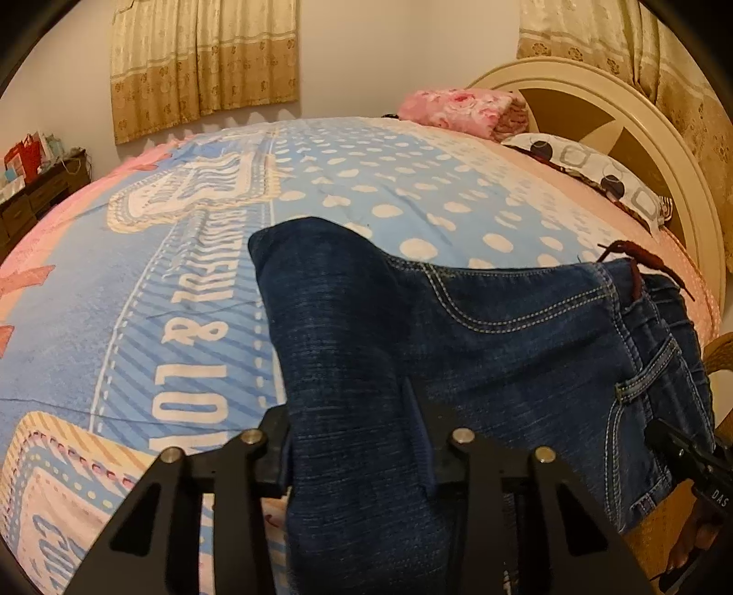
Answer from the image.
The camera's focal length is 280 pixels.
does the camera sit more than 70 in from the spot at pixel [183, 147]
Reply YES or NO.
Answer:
NO
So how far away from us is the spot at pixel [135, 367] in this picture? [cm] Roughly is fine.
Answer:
13 cm
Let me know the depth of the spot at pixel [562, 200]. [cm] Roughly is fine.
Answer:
43 cm
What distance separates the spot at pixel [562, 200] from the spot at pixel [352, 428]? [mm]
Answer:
602 mm
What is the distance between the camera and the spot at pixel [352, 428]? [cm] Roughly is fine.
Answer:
8 cm
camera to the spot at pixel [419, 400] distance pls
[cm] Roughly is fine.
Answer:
9 cm
